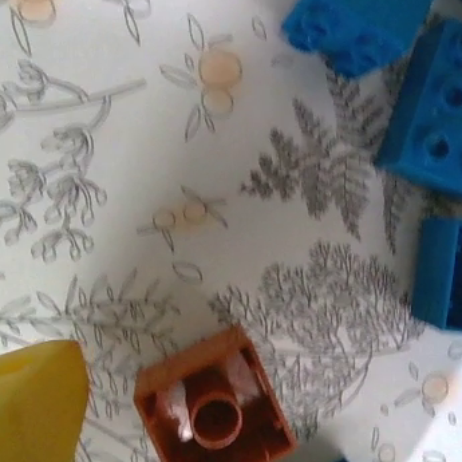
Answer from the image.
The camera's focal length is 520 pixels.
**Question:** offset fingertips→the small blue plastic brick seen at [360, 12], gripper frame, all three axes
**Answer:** 0.8 inches to the right, 2.0 inches up, 2.8 inches forward

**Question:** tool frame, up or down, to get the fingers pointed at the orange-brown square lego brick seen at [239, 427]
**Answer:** down

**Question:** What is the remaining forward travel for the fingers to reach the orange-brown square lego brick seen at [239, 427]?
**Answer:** approx. 0.8 inches

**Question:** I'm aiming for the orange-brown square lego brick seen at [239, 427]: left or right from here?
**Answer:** left

